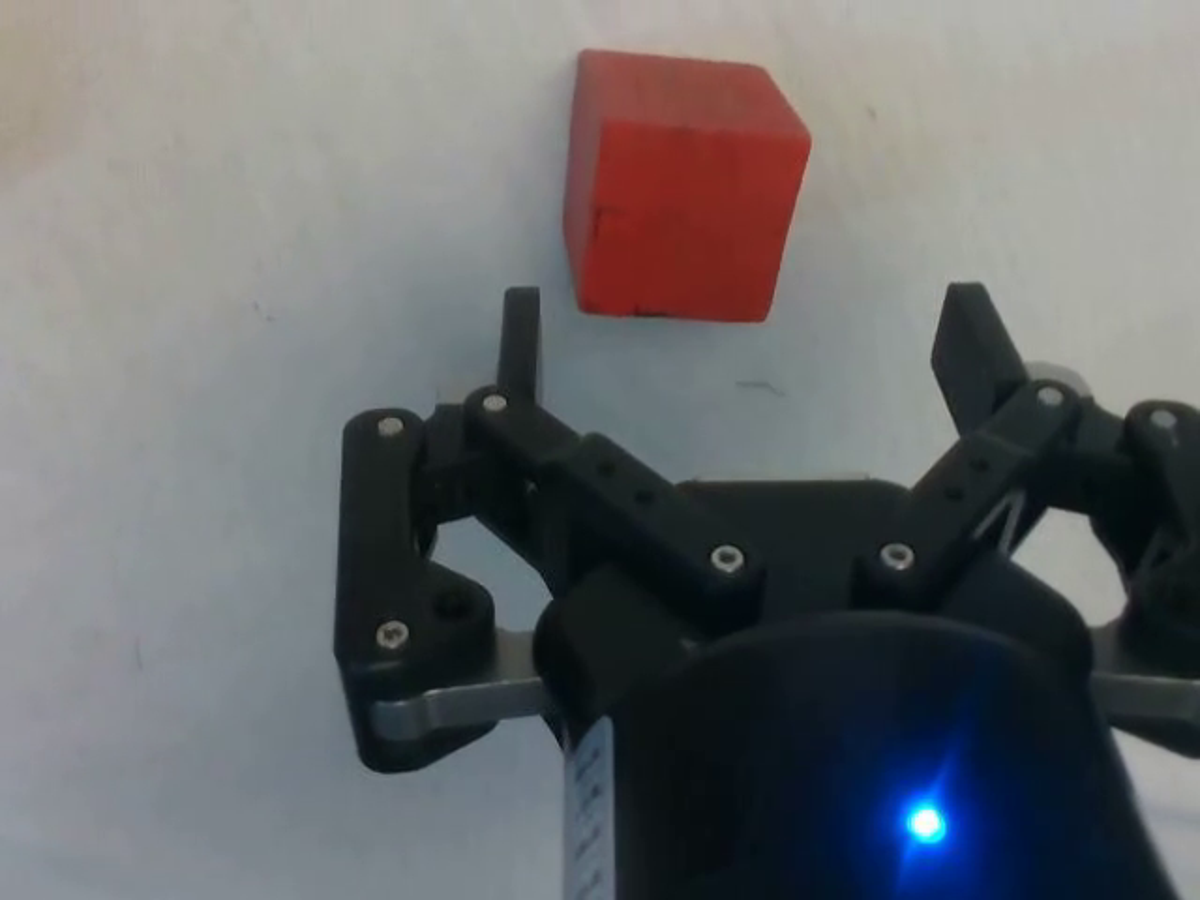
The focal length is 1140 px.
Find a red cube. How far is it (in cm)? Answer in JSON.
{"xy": [689, 149], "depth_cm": 25.5}
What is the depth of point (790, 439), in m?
0.38
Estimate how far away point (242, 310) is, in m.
0.32
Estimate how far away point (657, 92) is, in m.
0.27
